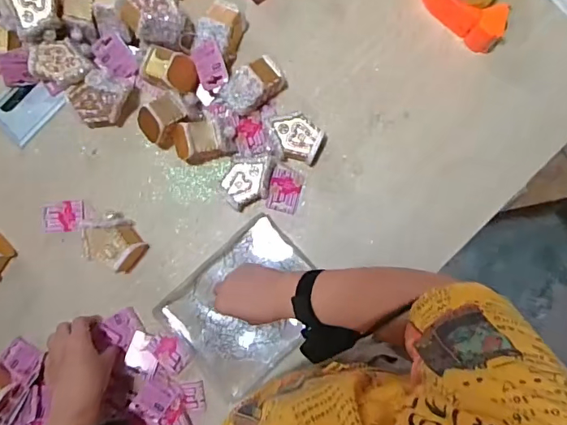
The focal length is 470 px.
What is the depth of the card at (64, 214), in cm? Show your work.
Opposite edges: (43, 215), (84, 215)
Physical span ≈ 6.1 cm
Span in the image = 84 - 43 = 41 px
Distance = focal length * physical span / span in the image = 470 * 6.1 / 41 = 69.9 cm
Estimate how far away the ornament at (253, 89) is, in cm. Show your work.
Opposite edges: (225, 104), (278, 66)
Physical span ≈ 9.1 cm
Span in the image = sqrt((278 - 225)^2 + (104 - 66)^2) = 65 px
Distance = focal length * physical span / span in the image = 470 * 9.1 / 65 = 65.8 cm
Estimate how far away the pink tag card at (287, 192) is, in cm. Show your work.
Opposite edges: (290, 168), (279, 211)
Physical span ≈ 6.6 cm
Span in the image = sqrt((290 - 279)^2 + (211 - 168)^2) = 44 px
Distance = focal length * physical span / span in the image = 470 * 6.6 / 44 = 70.5 cm
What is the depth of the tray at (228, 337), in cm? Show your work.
Opposite edges: (196, 358), (308, 258)
Physical span ≈ 21.5 cm
Span in the image = sqrt((308 - 196)^2 + (358 - 258)^2) = 150 px
Distance = focal length * physical span / span in the image = 470 * 21.5 / 150 = 67.4 cm
